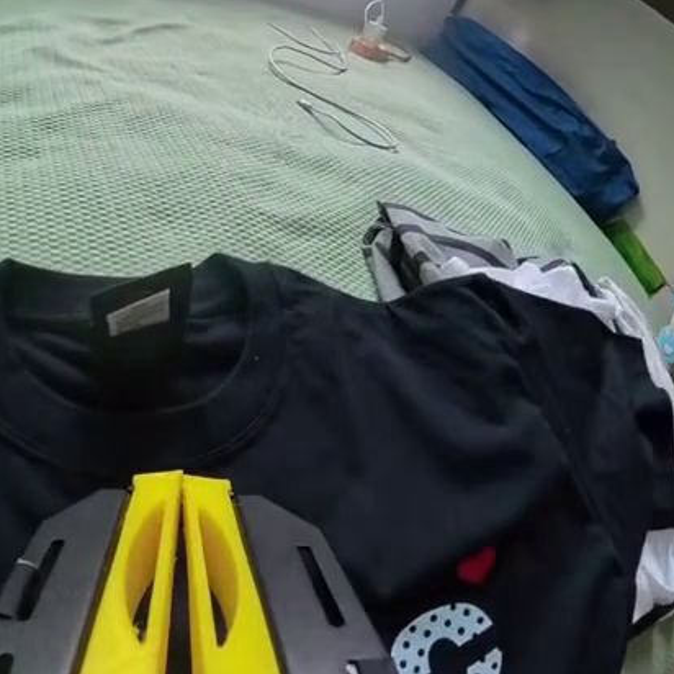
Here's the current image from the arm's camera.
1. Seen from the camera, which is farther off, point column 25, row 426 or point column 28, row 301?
Point column 28, row 301.
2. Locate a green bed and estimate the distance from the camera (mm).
column 51, row 118, 418 mm
